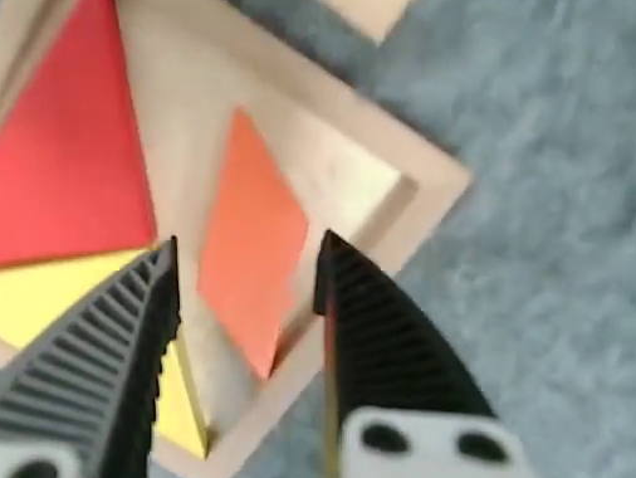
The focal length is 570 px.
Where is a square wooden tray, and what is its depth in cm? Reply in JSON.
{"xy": [216, 20], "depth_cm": 13.0}
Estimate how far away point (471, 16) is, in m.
0.13
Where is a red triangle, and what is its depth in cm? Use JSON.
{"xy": [53, 152], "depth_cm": 14.3}
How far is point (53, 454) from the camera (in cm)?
7.0
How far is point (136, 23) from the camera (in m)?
0.13
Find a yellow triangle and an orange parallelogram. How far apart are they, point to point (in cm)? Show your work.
Yellow triangle: at (40, 296), depth: about 15.6 cm
Orange parallelogram: at (253, 234), depth: about 15.0 cm
Gap in the image plane: about 6.1 cm
Depth gap = 15.6 - 15.0 = 0.6 cm
Distance = sqrt(gap in the image plane^2 + depth gap^2) = sqrt(6.1^2 + 0.6^2) = 6.1 cm
